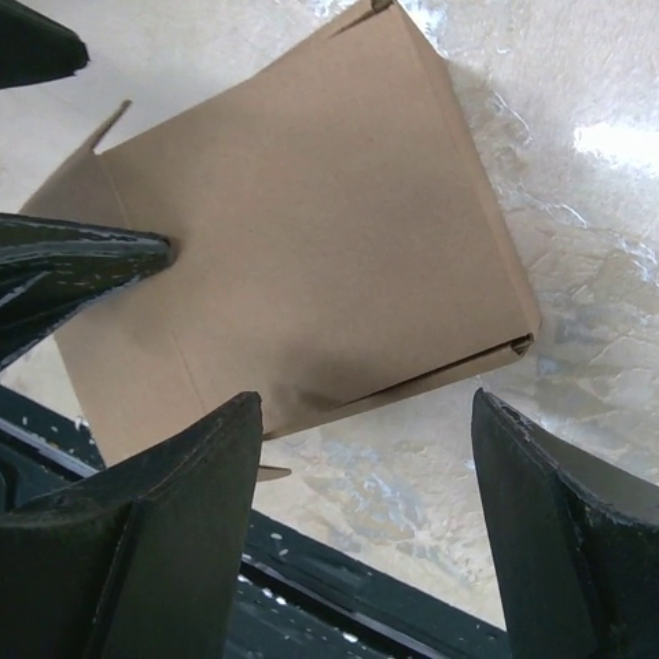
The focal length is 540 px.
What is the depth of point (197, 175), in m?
0.16
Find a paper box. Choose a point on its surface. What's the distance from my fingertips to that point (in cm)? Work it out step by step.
Where the fingertips would meet: at (364, 403), depth ≈ 14.9 cm
Paper box: at (348, 278), depth ≈ 15.9 cm
Forward = object depth - fingertip depth = 15.9 - 14.9 = 1.0 cm
Right of the fingertips ≈ -0.5 cm
Down from the fingertips ≈ -3.5 cm
Straight-line distance = √(forward² + right² + down²) = √(1.0² + (-0.5)² + (-3.5)²) = 3.7 cm
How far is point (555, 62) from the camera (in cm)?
19.2
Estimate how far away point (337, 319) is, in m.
0.16
